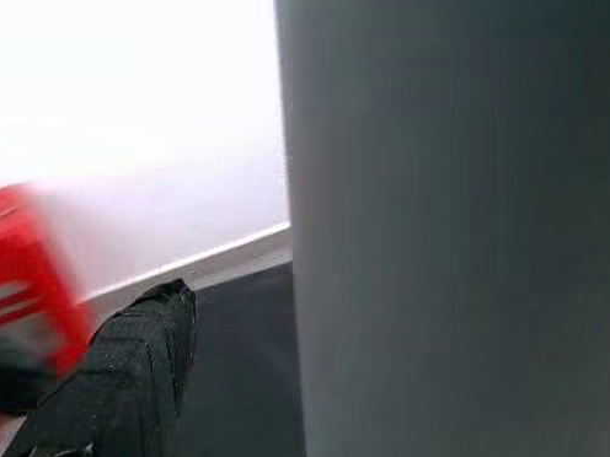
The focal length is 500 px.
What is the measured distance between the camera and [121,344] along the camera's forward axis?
7.4 cm

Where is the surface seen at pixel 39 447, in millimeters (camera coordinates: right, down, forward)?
(-32, 26, 58)

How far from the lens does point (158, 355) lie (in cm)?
7.5

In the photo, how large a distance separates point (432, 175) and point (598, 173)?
0.039ft

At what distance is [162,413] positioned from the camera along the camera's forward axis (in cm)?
7.3

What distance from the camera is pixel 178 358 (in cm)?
8.3

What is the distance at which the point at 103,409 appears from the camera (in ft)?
0.202

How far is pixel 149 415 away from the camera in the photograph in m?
0.069

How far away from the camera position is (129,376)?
67 mm

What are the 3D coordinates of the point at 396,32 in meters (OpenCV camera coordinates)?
(0.006, -0.014, 0.036)

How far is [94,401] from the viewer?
6.3 centimetres

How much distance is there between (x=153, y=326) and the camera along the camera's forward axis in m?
0.080

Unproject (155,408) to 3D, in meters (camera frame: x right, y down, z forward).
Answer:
(-0.021, 0.026, 0.071)
